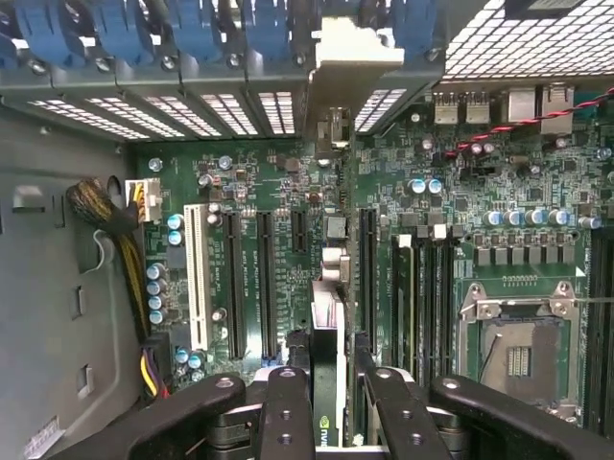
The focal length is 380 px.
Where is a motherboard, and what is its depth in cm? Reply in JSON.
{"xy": [470, 272], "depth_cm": 23.2}
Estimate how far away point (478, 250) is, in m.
0.225
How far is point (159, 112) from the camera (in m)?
0.154
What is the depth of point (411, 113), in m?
0.222
